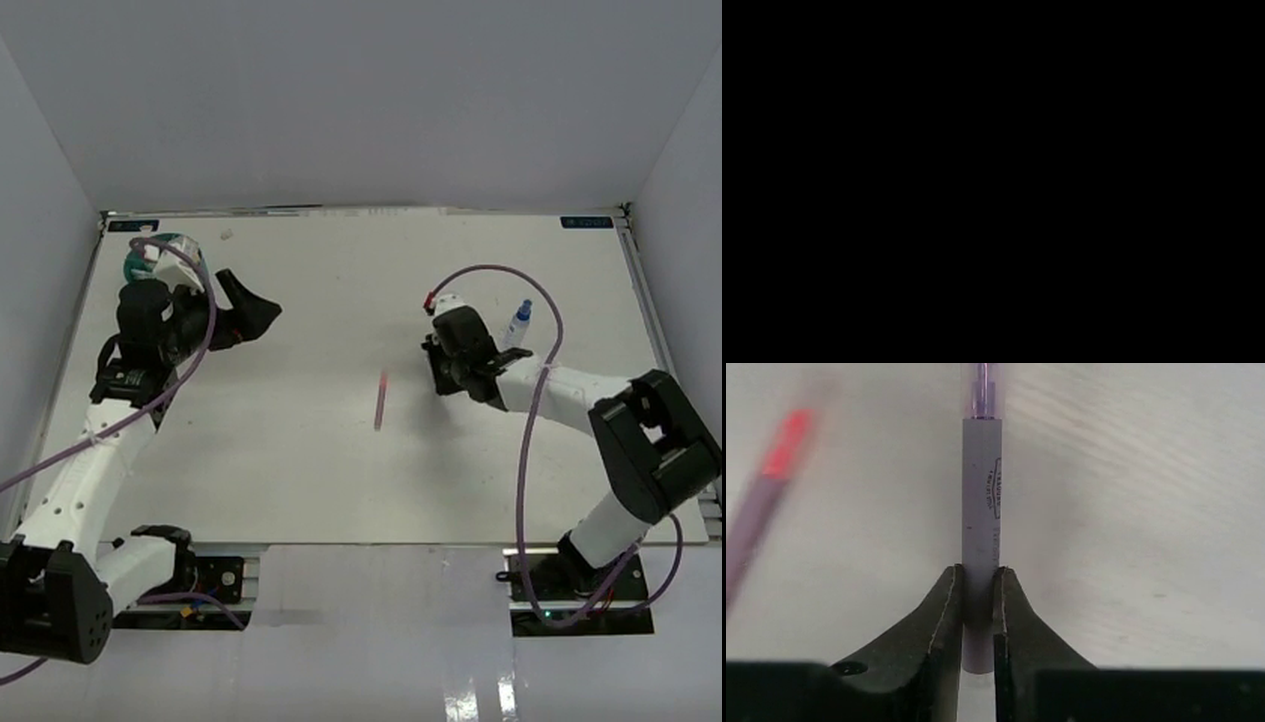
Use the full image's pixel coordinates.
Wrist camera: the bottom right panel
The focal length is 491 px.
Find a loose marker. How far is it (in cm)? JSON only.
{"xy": [743, 532], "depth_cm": 17.9}
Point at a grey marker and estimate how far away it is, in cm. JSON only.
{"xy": [979, 486], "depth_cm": 13.5}
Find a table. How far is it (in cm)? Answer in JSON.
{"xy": [1201, 407], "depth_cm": 16.9}
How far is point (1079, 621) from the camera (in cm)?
18.2
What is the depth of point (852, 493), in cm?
17.6
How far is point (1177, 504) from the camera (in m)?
0.17
